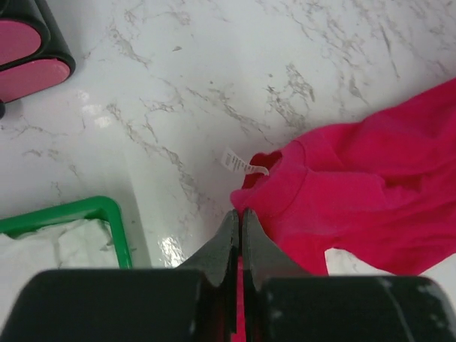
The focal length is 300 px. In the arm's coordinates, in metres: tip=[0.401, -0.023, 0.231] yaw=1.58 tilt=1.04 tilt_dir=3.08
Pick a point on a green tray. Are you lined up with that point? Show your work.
Green tray: pixel (101, 207)
Spot straight below the gripper: (223, 223)
Gap right in the image ~ -0.122 m
Gap up in the image ~ 0.014 m
Image right, in the arm's axes = (cos(yaw), sin(yaw)) = (cos(1.58), sin(1.58)) = (-0.009, 1.000)
Image up, in the arm's axes = (-sin(yaw), cos(yaw)) = (-1.000, -0.009)
Move = gap right * image right + gap up * image up = -0.122 * (-0.009, 1.000) + 0.014 * (-1.000, -0.009) = (-0.013, -0.122) m
Target = tip + move = (0.401, -0.023) + (-0.013, -0.122) = (0.388, -0.145) m
Distance to move = sqrt((-0.013)**2 + (-0.122)**2) = 0.123 m
Lined up (within 0.02 m)? 0.123 >= 0.02, so no
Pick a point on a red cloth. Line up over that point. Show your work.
Red cloth: pixel (383, 189)
Spot straight below the gripper: (223, 223)
Gap right in the image ~ 0.191 m
Gap up in the image ~ 0.039 m
Image right, in the arm's axes = (cos(yaw), sin(yaw)) = (cos(1.58), sin(1.58)) = (-0.009, 1.000)
Image up, in the arm's axes = (-sin(yaw), cos(yaw)) = (-1.000, -0.009)
Move = gap right * image right + gap up * image up = 0.191 * (-0.009, 1.000) + 0.039 * (-1.000, -0.009) = (-0.041, 0.191) m
Target = tip + move = (0.401, -0.023) + (-0.041, 0.191) = (0.360, 0.168) m
Distance to move = sqrt((-0.041)**2 + 0.191**2) = 0.195 m
Lined up before the move (within 0.02 m)? 0.195 >= 0.02, so no
